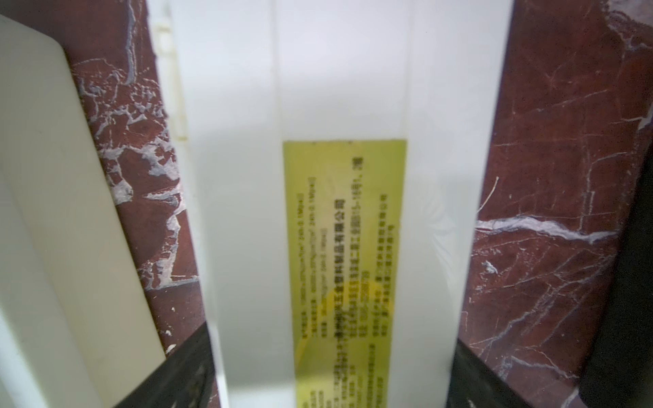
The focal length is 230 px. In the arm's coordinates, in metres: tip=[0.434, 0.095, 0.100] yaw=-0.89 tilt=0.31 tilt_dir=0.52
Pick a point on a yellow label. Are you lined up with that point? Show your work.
Yellow label: at (343, 177)
Going straight down, the gripper lands at: (322, 331)
Offset right in the picture ≈ 0.002 m
Offset up in the picture ≈ 0.061 m
Picture right, in the arm's axes = (cos(yaw), sin(yaw)) = (cos(-0.89), sin(-0.89)) = (0.629, -0.777)
Picture up, in the arm's axes = (-sin(yaw), cos(yaw)) = (0.777, 0.629)
Move = offset right × picture right + offset up × picture up = 0.002 × (0.629, -0.777) + 0.061 × (0.777, 0.629) = (0.049, 0.037) m
Goal = tip + move = (0.434, 0.095) + (0.049, 0.037) = (0.483, 0.132) m
Distance to move = √(0.049² + 0.037²) = 0.061 m
Lined up (within 0.02 m)? 0.061 ≥ 0.02, so no
